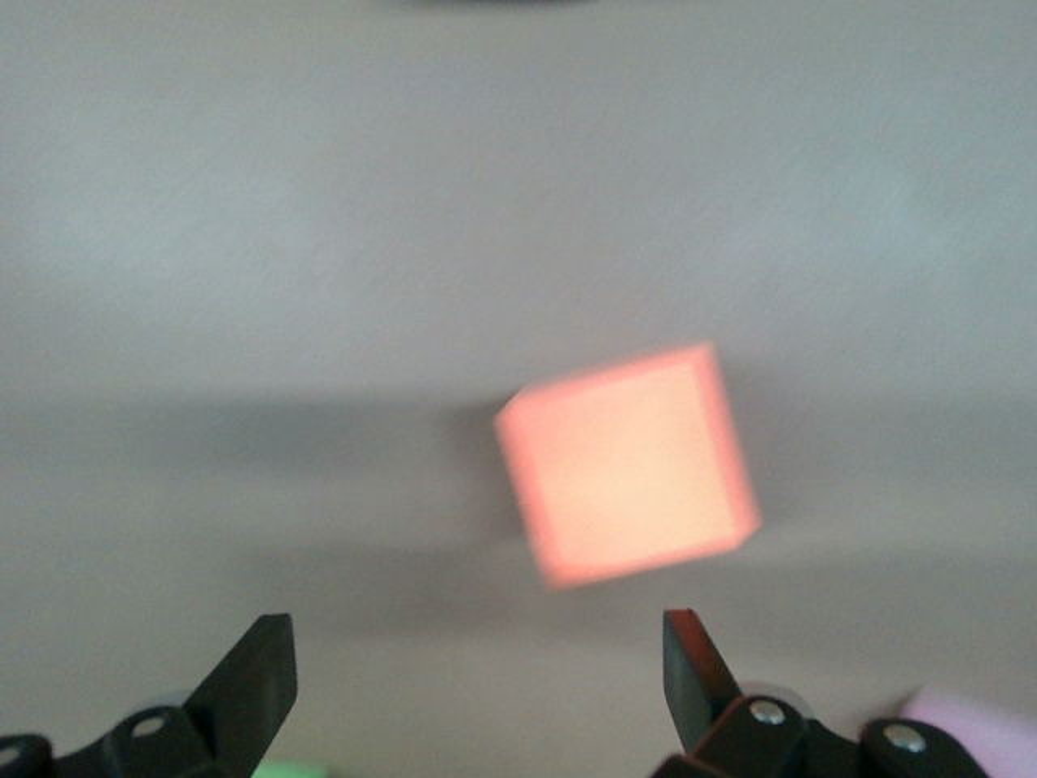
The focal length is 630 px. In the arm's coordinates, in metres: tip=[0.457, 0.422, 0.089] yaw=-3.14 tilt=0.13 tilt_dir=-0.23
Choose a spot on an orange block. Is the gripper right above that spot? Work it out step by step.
Orange block: pixel (624, 457)
Going straight down, the gripper lands at: (523, 519)
Gap right in the picture ≈ 0.038 m
Gap up in the picture ≈ 0.038 m
Picture right, in the arm's axes = (cos(yaw), sin(yaw)) = (cos(-3.14), sin(-3.14)) = (-1.000, -0.002)
Picture up, in the arm's axes = (-sin(yaw), cos(yaw)) = (0.002, -1.000)
Move = gap right × picture right + gap up × picture up = 0.038 × (-1.000, -0.002) + 0.038 × (0.002, -1.000) = (-0.038, -0.038) m
Target = tip + move = (0.457, 0.422) + (-0.038, -0.038) = (0.419, 0.384) m
Distance to move = √((-0.038)² + (-0.038)²) = 0.054 m
Lined up (within 0.02 m)? 0.054 ≥ 0.02, so no
